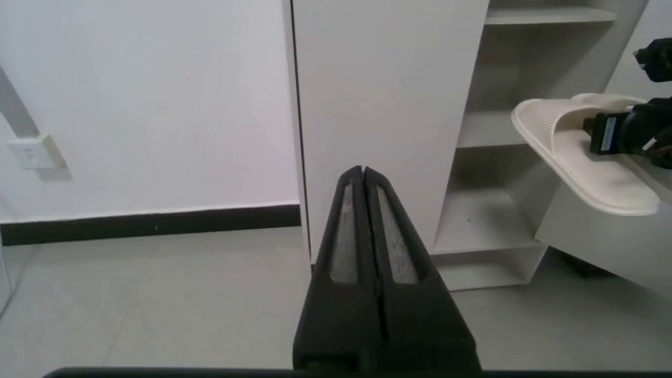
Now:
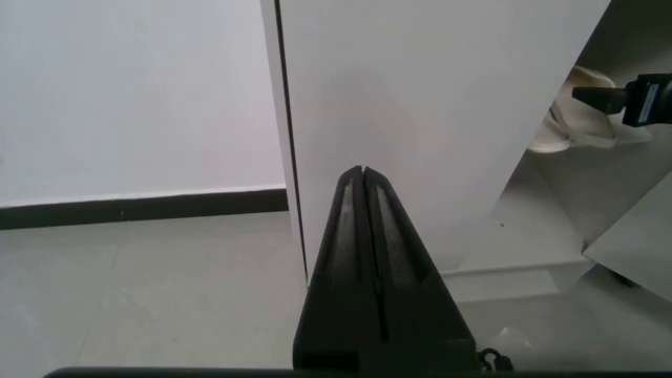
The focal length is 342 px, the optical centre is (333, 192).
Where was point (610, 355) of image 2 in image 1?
[565, 332]
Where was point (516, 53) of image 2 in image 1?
[433, 74]
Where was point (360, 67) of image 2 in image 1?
[346, 82]
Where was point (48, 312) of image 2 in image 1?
[92, 304]
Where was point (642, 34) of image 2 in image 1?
[536, 79]
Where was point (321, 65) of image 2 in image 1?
[324, 81]
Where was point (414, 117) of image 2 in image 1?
[379, 114]
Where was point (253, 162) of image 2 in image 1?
[267, 181]
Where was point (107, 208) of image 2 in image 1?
[145, 221]
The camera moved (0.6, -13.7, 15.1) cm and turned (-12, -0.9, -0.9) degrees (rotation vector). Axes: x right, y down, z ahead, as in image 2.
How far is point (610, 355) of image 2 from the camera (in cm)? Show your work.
In image 1: (565, 332)
Lens distortion: too large to triangulate
Depth by eye ~ 58.5 cm
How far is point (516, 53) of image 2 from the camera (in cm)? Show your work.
In image 1: (433, 74)
Lens distortion: small
Without the rotation = (433, 74) rotated by (12, 0.9, 0.9) degrees = (452, -13)
Disparity in y = -13 - 53 = -66 px
Pixels from centre = -13 - 192 = -205 px
Depth = (focal length * move down - pixels from centre * move ahead) / disparity = (342 * (-13.7) - (-205) * 15.1) / (-66) = (-4685.4 - (-3095.5)) / (-66) = -1589.9 / (-66) = 24.1 cm
